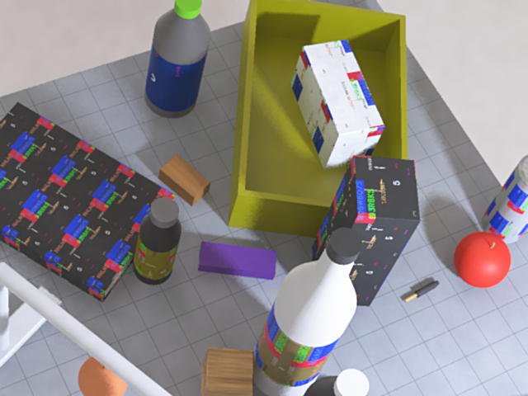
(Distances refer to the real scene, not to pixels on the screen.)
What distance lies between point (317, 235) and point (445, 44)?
1.474m

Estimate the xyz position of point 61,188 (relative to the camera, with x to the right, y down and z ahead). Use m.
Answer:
(-0.232, -0.011, 1.343)

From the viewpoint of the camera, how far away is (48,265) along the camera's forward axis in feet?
4.294

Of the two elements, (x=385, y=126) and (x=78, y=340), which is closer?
(x=78, y=340)

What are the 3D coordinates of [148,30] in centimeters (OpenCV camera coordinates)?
(-25.8, -37.3, 260.4)

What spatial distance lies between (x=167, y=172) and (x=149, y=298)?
0.157 metres

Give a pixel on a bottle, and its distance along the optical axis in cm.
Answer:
(157, 242), 124.8 cm

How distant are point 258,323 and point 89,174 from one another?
0.261 meters

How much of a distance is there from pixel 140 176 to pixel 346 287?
1.170ft

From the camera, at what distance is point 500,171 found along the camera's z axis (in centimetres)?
258.0

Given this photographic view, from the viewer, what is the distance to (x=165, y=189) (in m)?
1.367

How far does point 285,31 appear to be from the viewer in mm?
1531

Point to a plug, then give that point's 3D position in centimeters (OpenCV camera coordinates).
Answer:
(423, 290), at (18.8, 10.9, 138.1)

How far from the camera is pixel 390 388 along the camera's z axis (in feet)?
4.329

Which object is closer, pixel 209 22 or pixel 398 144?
pixel 398 144

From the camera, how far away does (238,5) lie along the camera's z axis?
2.685 metres

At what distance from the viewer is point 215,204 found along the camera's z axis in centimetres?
140.0

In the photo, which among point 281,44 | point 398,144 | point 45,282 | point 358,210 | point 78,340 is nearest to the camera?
point 78,340

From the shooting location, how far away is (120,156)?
4.625 feet
